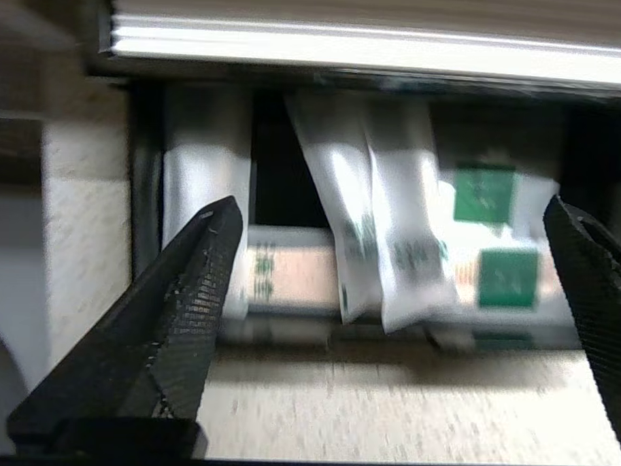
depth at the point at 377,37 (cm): 15.1
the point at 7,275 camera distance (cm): 47.8
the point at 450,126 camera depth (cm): 19.7
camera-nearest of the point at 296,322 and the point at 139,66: point at 139,66
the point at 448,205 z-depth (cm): 19.9
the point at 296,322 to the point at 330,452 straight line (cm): 8.9
